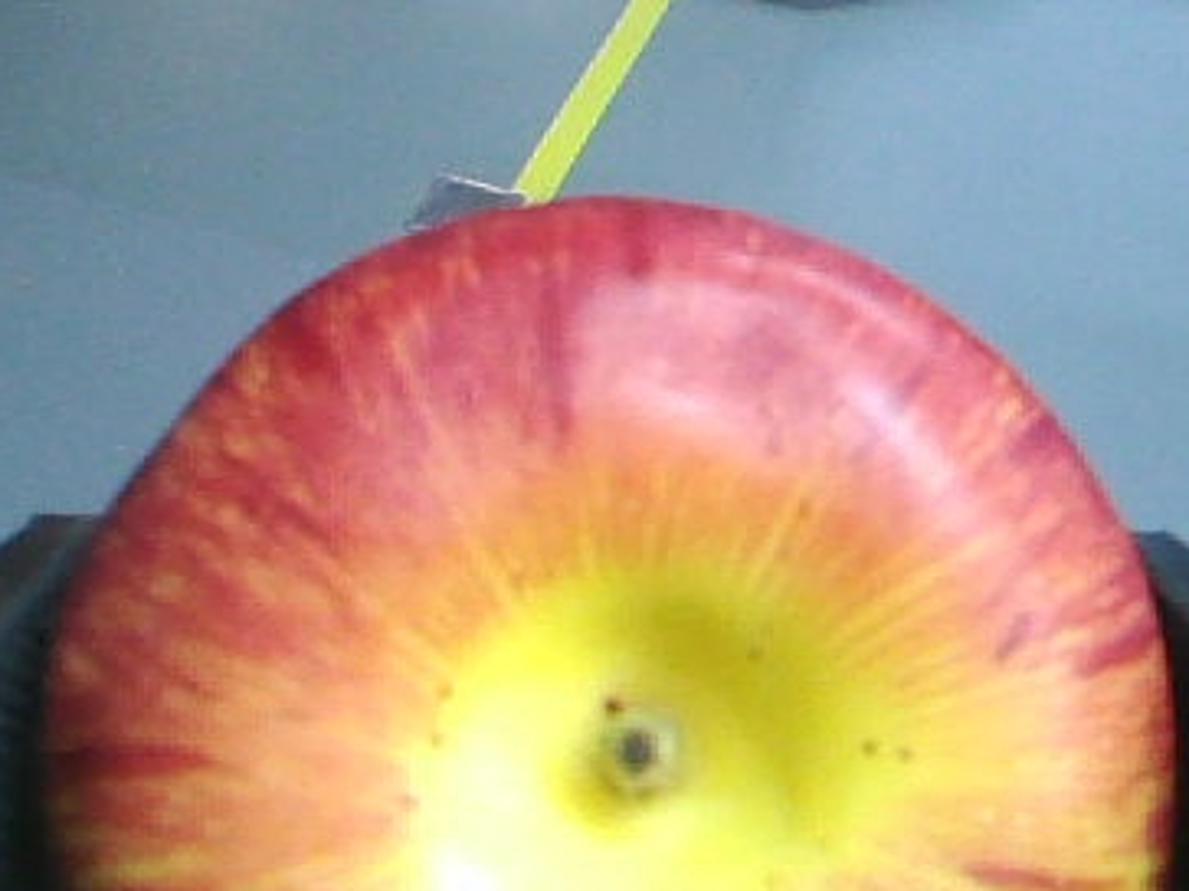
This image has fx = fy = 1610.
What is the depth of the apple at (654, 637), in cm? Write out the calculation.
Actual span ≈ 6.8 cm
Endpoints: (63, 637), (1157, 637)
Span in the image = 1157 - 63 = 1094 px
Distance from the camera = focal length * actual span / span in the image = 1610 * 6.8 / 1094 = 10.0 cm
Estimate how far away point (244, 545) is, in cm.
9.7
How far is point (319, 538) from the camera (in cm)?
9.7
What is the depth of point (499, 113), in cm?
213.6
